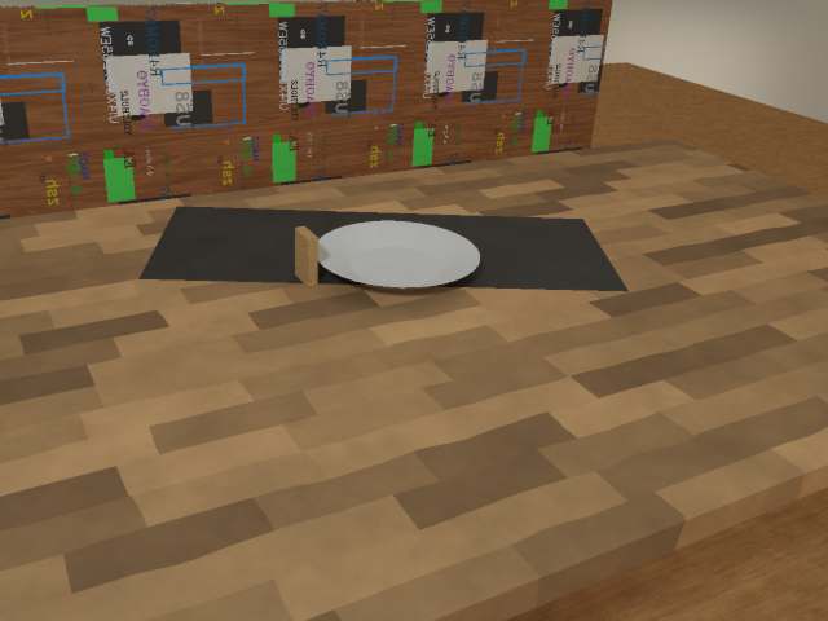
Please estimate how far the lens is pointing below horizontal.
Around 27°.
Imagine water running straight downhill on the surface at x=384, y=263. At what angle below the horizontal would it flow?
Around 0°.
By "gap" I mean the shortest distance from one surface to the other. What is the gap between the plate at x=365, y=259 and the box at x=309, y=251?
Around 0.6 cm.
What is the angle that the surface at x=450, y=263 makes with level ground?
Around 24°.
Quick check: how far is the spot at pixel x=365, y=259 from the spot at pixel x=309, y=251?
Around 9.4 cm.
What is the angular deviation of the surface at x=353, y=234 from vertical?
Around 64°.
